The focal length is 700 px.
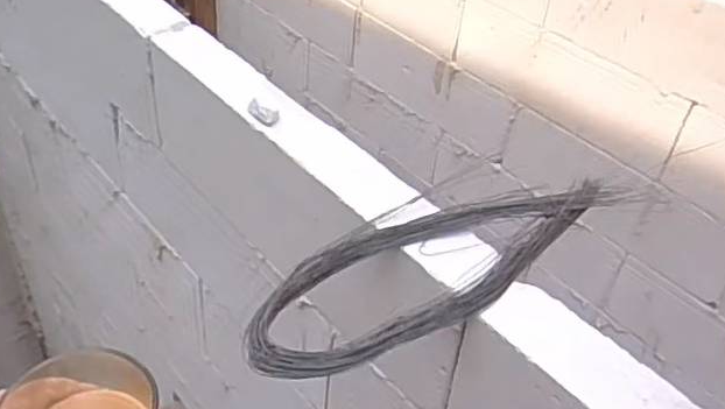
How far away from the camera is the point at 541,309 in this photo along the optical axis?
62.9 centimetres

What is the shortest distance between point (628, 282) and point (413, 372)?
1.03 meters

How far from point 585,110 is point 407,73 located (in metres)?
0.57

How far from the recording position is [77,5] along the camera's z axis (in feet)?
3.75

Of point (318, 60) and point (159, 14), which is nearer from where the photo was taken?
point (159, 14)

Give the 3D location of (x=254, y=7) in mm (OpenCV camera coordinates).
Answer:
(-375, -686, 2431)

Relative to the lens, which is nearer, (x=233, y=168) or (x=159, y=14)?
(x=233, y=168)

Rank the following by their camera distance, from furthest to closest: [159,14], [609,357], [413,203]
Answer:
[159,14], [413,203], [609,357]

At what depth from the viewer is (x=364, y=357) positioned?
1.895 feet

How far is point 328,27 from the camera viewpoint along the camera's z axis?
2162 millimetres

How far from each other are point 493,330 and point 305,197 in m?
0.27

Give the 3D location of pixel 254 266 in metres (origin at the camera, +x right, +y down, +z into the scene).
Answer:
(-0.146, 0.084, 0.961)

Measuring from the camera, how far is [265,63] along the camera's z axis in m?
2.48

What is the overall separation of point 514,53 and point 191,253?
2.928 ft

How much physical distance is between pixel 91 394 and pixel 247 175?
1.783 feet

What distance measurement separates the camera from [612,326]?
1681 mm

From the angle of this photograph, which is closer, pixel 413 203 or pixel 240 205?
pixel 413 203

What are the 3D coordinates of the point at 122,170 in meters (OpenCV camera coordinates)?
(-0.432, -0.062, 1.278)

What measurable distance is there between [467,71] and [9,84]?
1099mm

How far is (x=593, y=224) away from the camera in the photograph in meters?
1.62

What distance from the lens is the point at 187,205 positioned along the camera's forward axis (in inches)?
43.70

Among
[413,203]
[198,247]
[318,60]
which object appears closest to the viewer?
[413,203]

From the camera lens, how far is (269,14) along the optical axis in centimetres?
236.3
